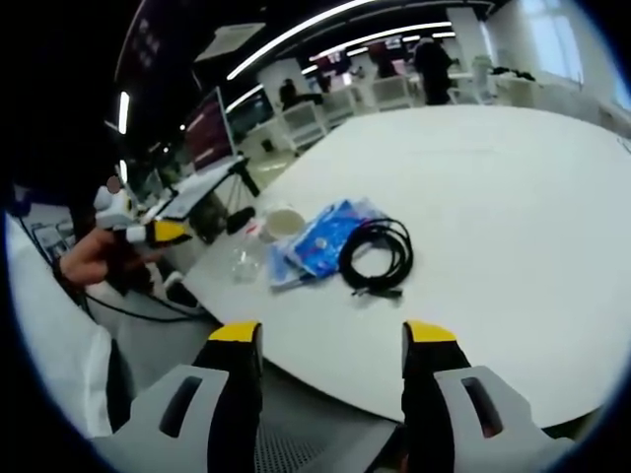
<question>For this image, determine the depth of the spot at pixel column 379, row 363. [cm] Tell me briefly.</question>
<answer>It's about 18.2 centimeters away.</answer>
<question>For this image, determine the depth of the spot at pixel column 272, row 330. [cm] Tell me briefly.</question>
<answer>It's about 26.1 centimeters away.</answer>
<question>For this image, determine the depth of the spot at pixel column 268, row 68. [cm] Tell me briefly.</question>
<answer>It's about 320.1 centimeters away.</answer>
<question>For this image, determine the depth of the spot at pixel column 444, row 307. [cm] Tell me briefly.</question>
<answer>It's about 19.8 centimeters away.</answer>
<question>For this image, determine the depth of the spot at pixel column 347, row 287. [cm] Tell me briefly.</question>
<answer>It's about 27.5 centimeters away.</answer>
